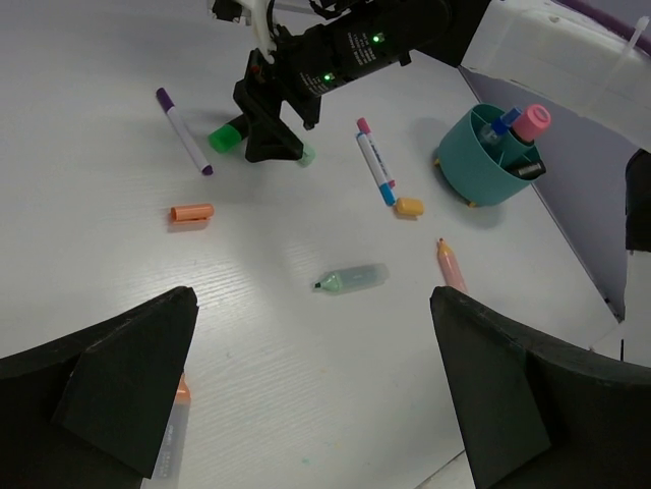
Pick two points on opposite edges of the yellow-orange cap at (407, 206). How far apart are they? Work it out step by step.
Real span ~ 4.1 cm
Edges: (395, 205), (423, 208)
Span in the image = sqrt((423 - 395)**2 + (208 - 205)**2) = 28 px
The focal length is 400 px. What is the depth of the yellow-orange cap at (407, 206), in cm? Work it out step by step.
Depth = focal length * real span / span in the image = 400 * 4.1 / 28 = 58.6 cm
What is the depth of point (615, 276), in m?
0.738
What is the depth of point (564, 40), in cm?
27.4
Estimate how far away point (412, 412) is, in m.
0.431
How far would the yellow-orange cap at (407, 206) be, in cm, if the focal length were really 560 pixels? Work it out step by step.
Depth = focal length * real span / span in the image = 560 * 4.1 / 28 = 82.0 cm
